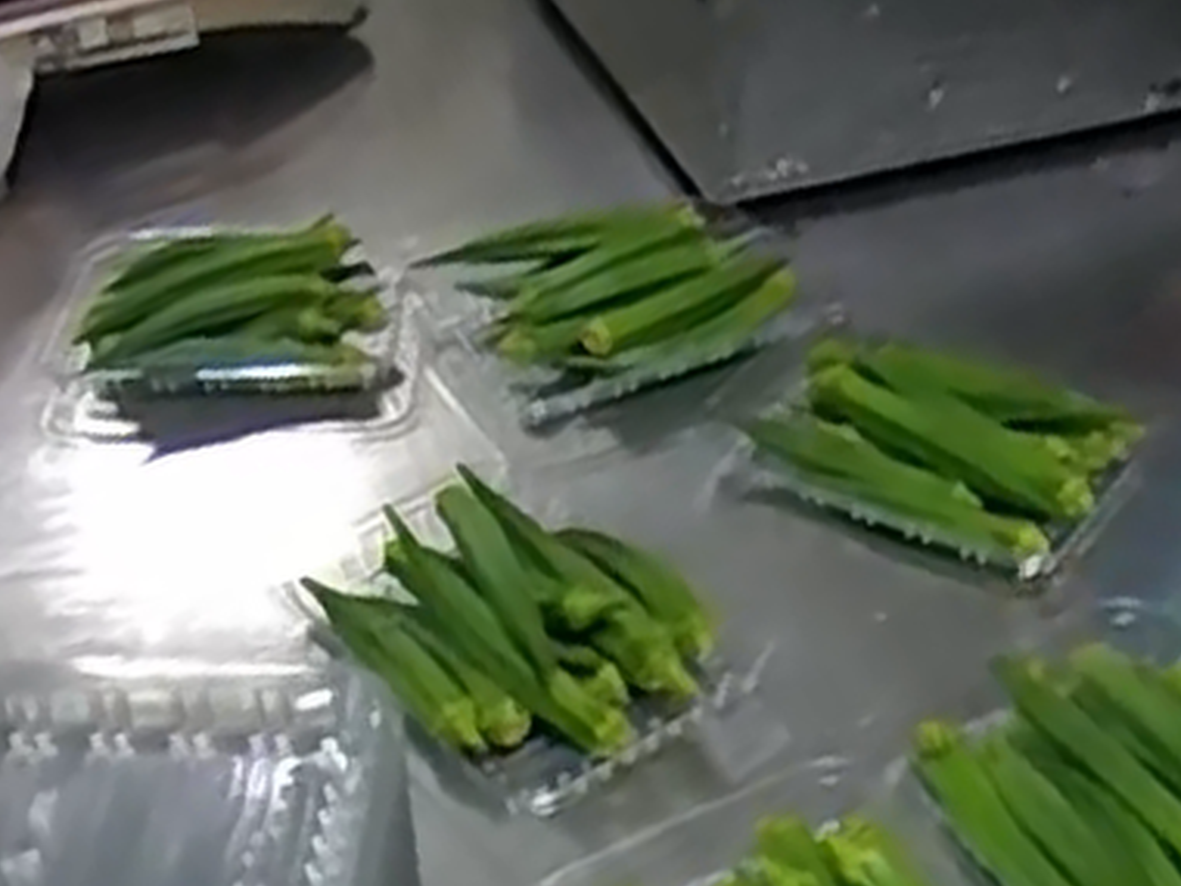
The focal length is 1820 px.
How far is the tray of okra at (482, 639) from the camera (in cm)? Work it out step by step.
Endpoints: (391, 510), (616, 765)
Physical size ≈ 14.8 cm
Size in pixels = √((616 − 391)² + (765 − 510)²) = 340 px
Depth = focal length × physical size ÷ size in pixels = 1820 × 14.8 ÷ 340 = 79.2 cm
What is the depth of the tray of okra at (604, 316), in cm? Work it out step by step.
Endpoints: (477, 348), (771, 244)
Physical size ≈ 16.9 cm
Size in pixels = √((771 − 477)² + (348 − 244)²) = 312 px
Depth = focal length × physical size ÷ size in pixels = 1820 × 16.9 ÷ 312 = 98.6 cm
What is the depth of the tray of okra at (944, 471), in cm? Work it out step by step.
Endpoints: (777, 401), (1093, 519)
Physical size ≈ 16.0 cm
Size in pixels = √((1093 − 777)² + (519 − 401)²) = 337 px
Depth = focal length × physical size ÷ size in pixels = 1820 × 16.0 ÷ 337 = 86.4 cm
